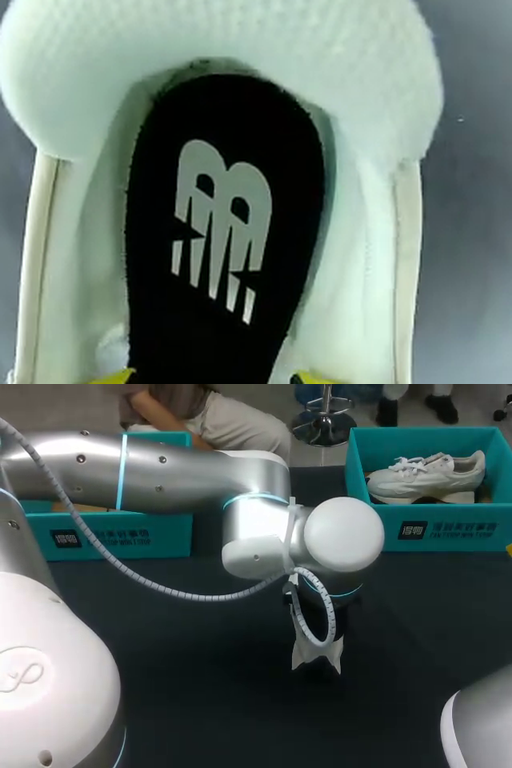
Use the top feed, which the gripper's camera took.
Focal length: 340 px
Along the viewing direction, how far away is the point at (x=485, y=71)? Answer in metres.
about 0.138 m
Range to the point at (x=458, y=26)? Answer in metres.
about 0.133 m
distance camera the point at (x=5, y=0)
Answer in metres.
about 0.111 m
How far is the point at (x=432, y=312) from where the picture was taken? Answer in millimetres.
about 163 mm
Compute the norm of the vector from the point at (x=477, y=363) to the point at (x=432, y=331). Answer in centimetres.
about 6.6 cm
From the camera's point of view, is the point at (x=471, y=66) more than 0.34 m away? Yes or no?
no
